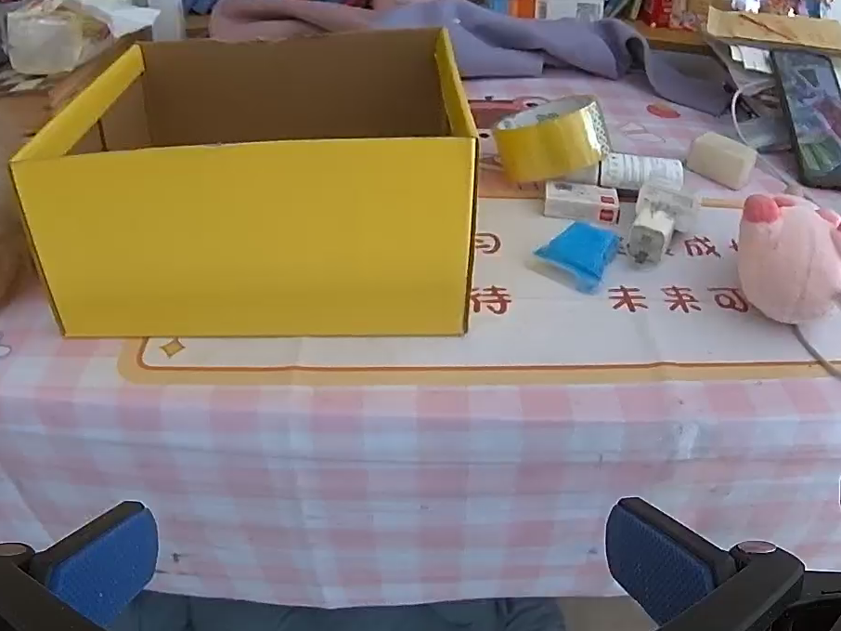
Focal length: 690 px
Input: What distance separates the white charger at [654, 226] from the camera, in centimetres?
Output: 43.1 centimetres or so.
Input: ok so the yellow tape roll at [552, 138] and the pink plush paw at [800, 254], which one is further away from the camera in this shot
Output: I'd go with the yellow tape roll.
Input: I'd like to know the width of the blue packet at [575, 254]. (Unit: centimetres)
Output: That'd be about 3.8 centimetres.
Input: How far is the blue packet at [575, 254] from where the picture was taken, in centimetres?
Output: The blue packet at [575, 254] sits about 42.3 centimetres away.
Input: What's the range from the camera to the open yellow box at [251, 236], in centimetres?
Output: About 34.2 centimetres from the camera.
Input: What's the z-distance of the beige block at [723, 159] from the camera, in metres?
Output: 0.530 metres.
